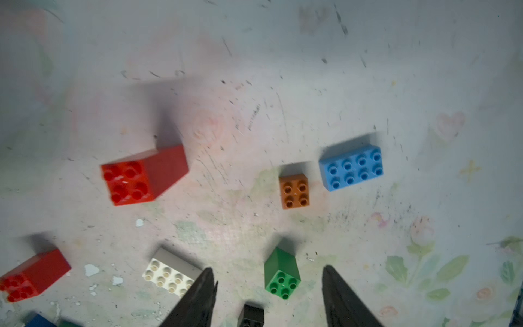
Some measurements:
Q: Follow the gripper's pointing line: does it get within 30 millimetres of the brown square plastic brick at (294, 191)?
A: no
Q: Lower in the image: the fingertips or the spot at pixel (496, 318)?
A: the spot at pixel (496, 318)
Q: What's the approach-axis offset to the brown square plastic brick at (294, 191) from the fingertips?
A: roughly 117 millimetres
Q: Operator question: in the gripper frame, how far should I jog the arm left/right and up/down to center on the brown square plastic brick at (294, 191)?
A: right 33 millimetres, then down 29 millimetres
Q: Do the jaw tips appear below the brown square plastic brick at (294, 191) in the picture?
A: yes
